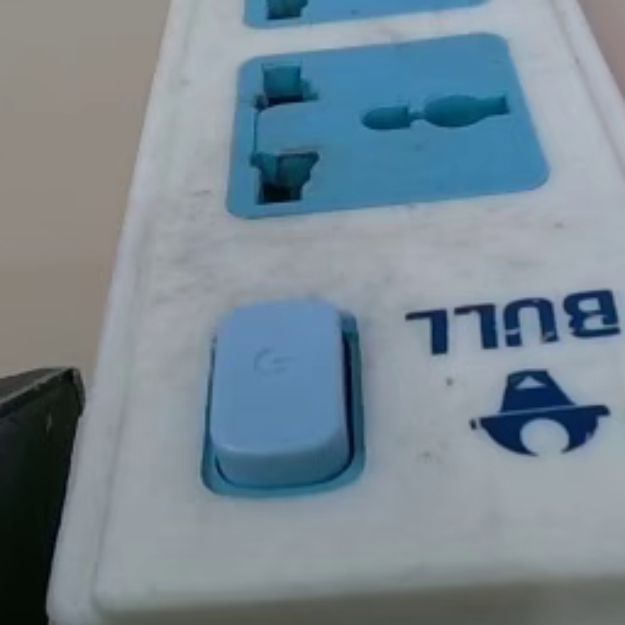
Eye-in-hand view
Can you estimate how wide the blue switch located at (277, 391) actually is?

1.0 centimetres

